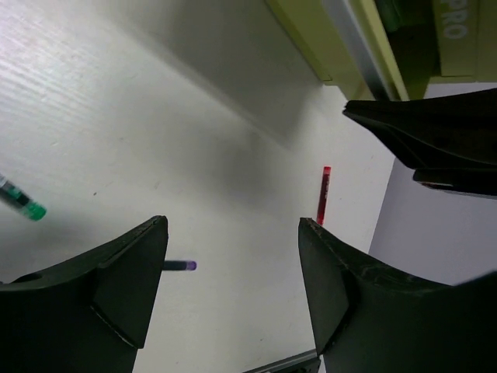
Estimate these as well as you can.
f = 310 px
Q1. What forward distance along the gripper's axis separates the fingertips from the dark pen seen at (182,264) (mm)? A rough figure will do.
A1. 44 millimeters.

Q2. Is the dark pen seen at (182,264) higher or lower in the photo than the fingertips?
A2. Lower.

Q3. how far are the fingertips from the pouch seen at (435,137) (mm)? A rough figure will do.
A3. 155 millimeters.

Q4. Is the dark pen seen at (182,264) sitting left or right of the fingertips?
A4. Left.

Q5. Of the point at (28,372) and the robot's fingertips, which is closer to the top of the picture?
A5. The robot's fingertips.

